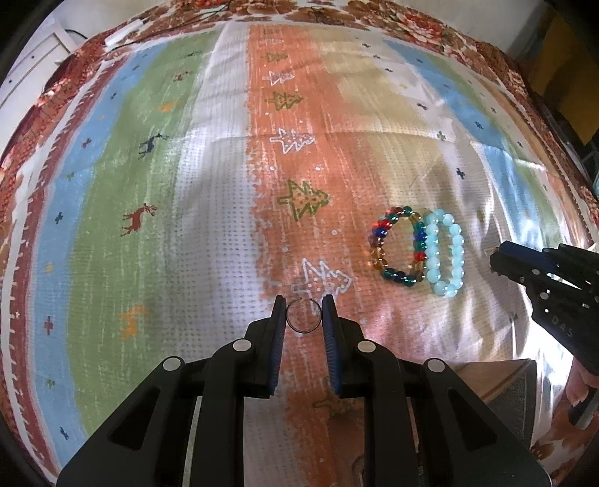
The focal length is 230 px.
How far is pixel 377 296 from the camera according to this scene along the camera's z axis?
15.7 centimetres

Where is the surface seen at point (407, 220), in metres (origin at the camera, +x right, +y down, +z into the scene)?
(0.091, -0.024, 0.184)

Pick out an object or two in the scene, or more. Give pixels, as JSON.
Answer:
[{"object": "thin ring", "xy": [304, 315]}]

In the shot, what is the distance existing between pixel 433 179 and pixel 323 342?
0.621ft

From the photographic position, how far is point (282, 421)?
118mm

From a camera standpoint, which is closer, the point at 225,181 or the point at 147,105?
the point at 225,181

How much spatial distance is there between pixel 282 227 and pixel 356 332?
0.10 meters

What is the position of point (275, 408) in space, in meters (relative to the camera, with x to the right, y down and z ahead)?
(-0.018, 0.104, 0.120)

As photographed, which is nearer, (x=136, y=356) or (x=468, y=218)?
(x=136, y=356)

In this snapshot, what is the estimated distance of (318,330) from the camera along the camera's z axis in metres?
0.14

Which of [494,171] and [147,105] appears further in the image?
[494,171]

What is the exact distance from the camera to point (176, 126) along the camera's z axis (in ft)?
0.63

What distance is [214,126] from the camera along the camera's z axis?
0.20 m

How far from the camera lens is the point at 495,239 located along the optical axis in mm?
187

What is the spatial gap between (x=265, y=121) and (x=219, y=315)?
0.18 meters

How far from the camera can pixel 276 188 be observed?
7.04 inches

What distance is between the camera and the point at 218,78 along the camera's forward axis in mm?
231

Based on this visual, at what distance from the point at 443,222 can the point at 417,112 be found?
6.62 inches
